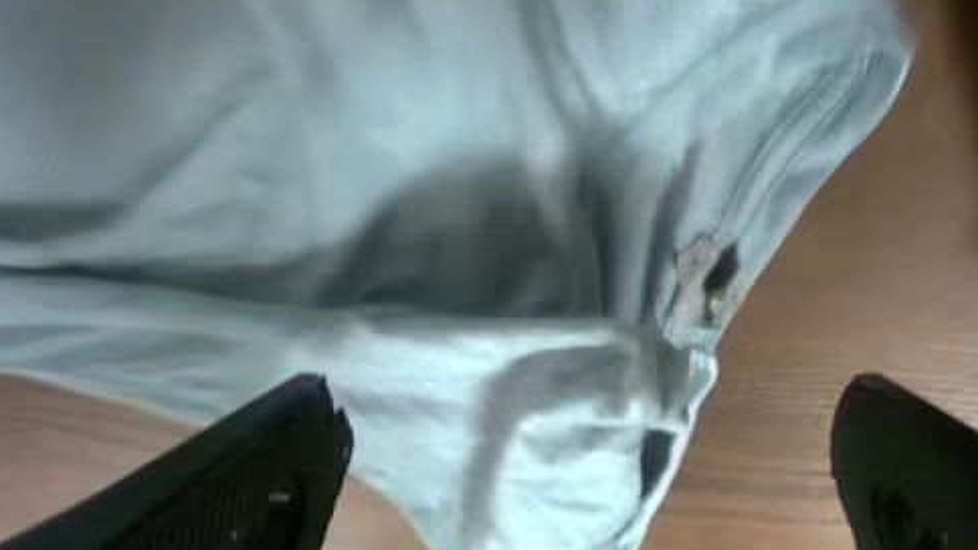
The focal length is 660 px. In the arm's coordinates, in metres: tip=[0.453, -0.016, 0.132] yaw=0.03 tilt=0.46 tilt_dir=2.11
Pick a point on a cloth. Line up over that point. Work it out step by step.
Cloth: pixel (401, 136)
Where the gripper would land: (678, 336)
Offset right in the image ~ -0.105 m
Offset up in the image ~ 0.070 m
Image right, in the arm's axes = (cos(yaw), sin(yaw)) = (cos(0.03), sin(0.03)) = (1.000, 0.030)
Image up, in the arm's axes = (-sin(yaw), cos(yaw)) = (-0.030, 1.000)
Move = offset right * image right + offset up * image up = -0.105 * (1.000, 0.030) + 0.070 * (-0.030, 1.000) = (-0.107, 0.067) m
Goal = tip + move = (0.453, -0.016) + (-0.107, 0.067) = (0.346, 0.051) m
Distance to move = sqrt((-0.107)**2 + 0.067**2) = 0.126 m
Lined up before moving (within 0.02 m)? 0.126 >= 0.02, so no
